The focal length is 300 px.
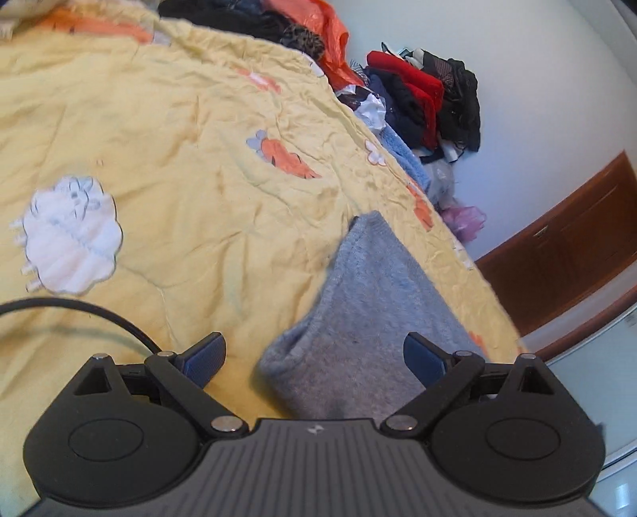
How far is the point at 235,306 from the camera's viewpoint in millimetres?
166

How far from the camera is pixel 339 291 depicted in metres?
0.23

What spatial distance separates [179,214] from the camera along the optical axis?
0.551 feet

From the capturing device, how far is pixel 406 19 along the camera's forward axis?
179.4 centimetres

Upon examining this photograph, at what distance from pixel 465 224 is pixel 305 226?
2.00m

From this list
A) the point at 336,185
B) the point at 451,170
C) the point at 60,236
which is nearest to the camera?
the point at 60,236

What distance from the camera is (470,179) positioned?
6.877ft

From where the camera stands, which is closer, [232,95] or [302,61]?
[232,95]

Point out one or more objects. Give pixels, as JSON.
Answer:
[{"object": "black cable", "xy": [80, 305]}]

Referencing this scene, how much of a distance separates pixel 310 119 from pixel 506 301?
2.55m

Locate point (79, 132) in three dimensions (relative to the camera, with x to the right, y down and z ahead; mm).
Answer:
(-154, -86, 134)

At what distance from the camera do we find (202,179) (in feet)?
0.65

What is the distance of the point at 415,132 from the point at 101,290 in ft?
5.78

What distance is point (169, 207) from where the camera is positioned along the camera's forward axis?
0.540 feet

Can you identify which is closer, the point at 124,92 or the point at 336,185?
the point at 124,92

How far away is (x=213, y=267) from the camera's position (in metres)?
0.17

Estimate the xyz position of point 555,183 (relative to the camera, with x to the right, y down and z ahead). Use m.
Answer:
(1.946, -0.658, 1.745)

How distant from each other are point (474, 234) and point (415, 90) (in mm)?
1162
